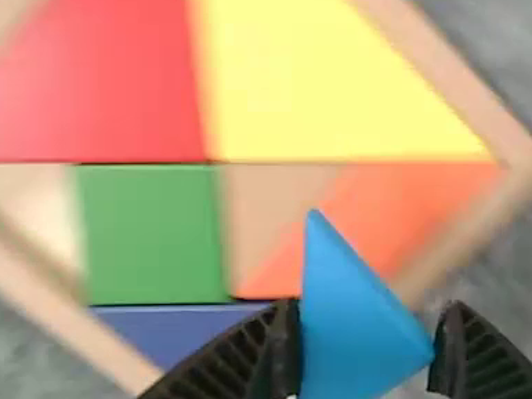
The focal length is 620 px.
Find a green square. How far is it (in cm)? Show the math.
Pixel: (152, 232)
Edges: (81, 241), (219, 227)
Apparent size = √((219 - 81)² + (241 - 227)²) = 139 px
Real size ≈ 3.5 cm
Depth = focal length × real size / apparent size = 620 × 3.5 / 139 = 15.6 cm
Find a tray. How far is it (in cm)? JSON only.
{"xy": [523, 174], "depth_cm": 16.5}
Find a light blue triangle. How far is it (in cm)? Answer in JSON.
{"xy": [357, 338], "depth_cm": 12.3}
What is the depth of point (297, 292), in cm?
16.5
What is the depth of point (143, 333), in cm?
16.6
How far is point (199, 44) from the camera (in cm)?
14.9
